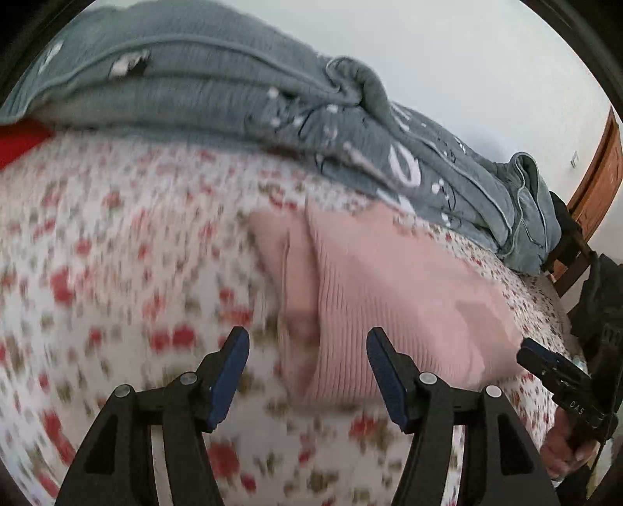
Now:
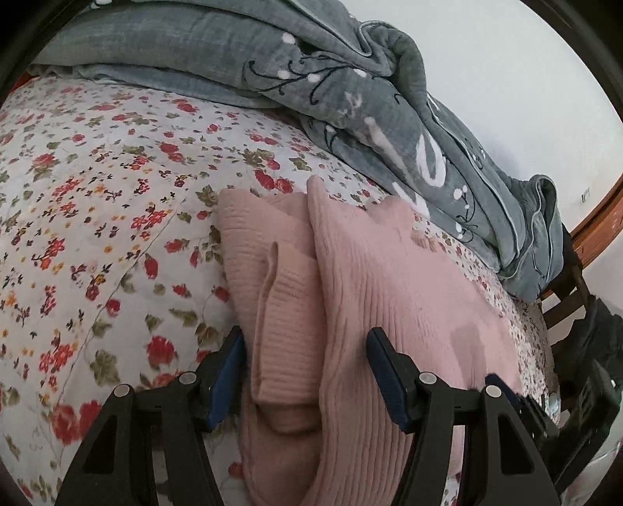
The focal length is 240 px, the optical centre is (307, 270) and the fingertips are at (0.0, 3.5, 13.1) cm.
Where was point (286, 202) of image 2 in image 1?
[292, 219]
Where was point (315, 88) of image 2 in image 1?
[300, 129]
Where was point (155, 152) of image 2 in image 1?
[197, 192]
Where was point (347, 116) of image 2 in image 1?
[329, 146]
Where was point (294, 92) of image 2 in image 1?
[286, 135]
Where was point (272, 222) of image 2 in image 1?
[285, 237]
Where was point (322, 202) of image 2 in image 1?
[315, 218]
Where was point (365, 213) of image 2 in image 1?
[353, 220]
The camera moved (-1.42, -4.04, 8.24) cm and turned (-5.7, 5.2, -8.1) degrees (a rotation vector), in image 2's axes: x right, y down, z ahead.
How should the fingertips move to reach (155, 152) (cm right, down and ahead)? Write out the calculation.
In image 1: (197, 192)
Lens distortion: too large to triangulate
Depth ≈ 14.3 cm
Right of the camera ≈ -12.0 cm
Down from the camera ≈ -9.3 cm
Offset = (right, down, depth) − fingertips = (-12.0, -9.3, 14.3) − (0.0, 3.5, 13.1) = (-12.0, -12.8, 1.2) cm
Would closing now pinch that exact spot? no
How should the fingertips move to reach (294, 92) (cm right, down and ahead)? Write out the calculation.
In image 1: (286, 135)
Lens distortion: too large to triangulate
Depth ≈ 23.0 cm
Right of the camera ≈ -1.5 cm
Down from the camera ≈ -21.4 cm
Offset = (right, down, depth) − fingertips = (-1.5, -21.4, 23.0) − (0.0, 3.5, 13.1) = (-1.5, -24.9, 9.9) cm
Would closing now pinch that exact spot? no
